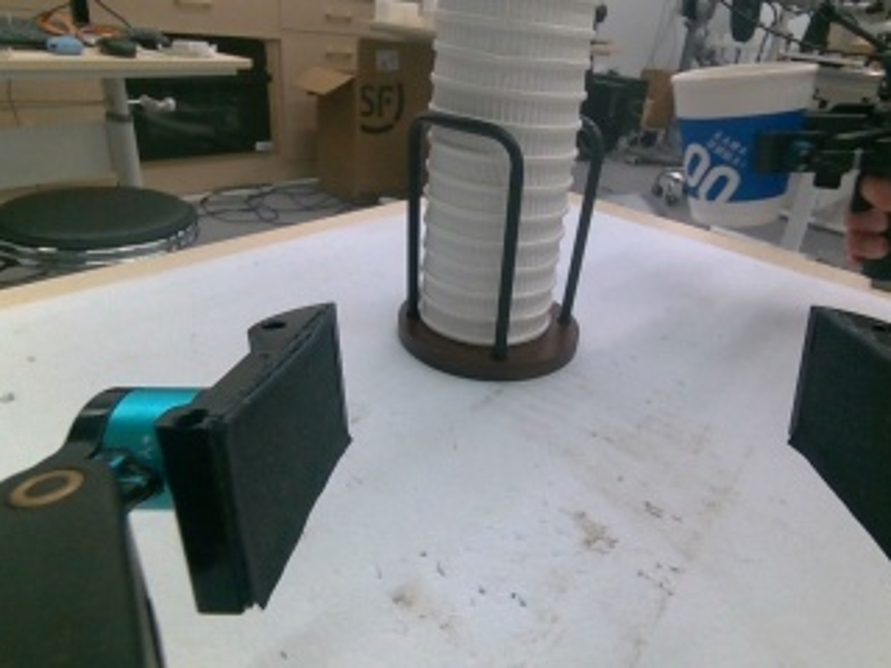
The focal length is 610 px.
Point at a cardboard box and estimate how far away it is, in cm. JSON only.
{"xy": [374, 98], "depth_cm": 244.4}
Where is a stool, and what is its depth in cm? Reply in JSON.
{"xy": [65, 229], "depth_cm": 97.5}
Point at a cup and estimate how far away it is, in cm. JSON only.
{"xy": [739, 101], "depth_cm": 35.1}
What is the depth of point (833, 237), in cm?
304.8
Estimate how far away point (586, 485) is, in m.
0.258
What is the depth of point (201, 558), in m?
0.069
